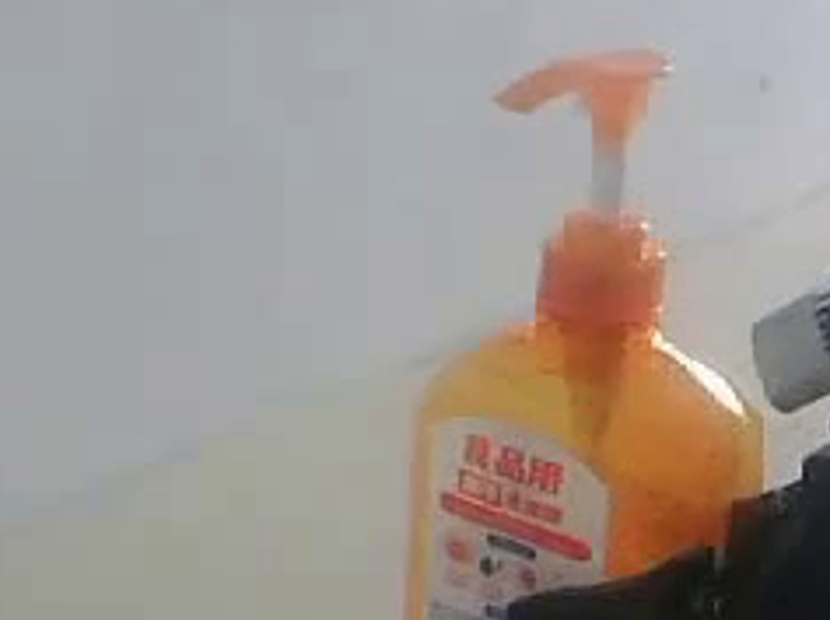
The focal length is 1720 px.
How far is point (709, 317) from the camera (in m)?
1.08
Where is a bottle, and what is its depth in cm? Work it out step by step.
Position in the image: (586, 450)
Edge pixels: (418, 450), (755, 490)
Span in the image = sqrt((755 - 418)^2 + (490 - 450)^2) = 339 px
Real span: about 9.6 cm
Depth = focal length * real span / span in the image = 1720 * 9.6 / 339 = 48.7 cm
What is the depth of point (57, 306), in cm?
74.7
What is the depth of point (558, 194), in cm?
102.5
